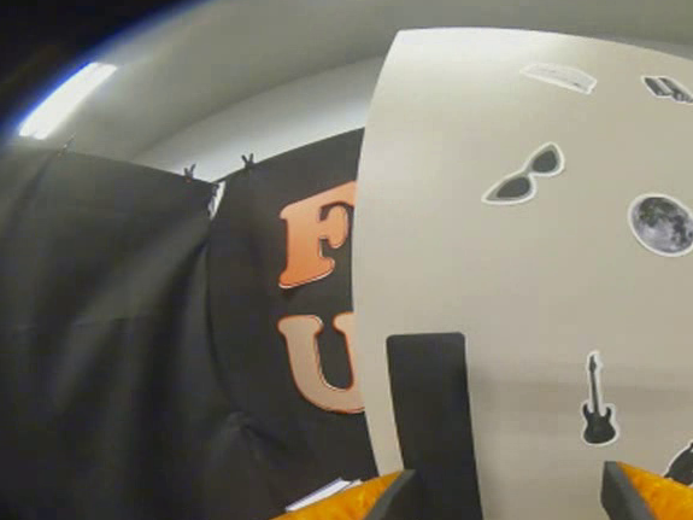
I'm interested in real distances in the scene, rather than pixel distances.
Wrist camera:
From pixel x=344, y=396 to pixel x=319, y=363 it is 12cm.
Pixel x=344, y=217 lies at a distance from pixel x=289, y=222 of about 20cm.
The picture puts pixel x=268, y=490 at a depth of 100cm.
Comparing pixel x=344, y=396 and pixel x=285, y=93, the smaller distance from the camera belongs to pixel x=344, y=396.
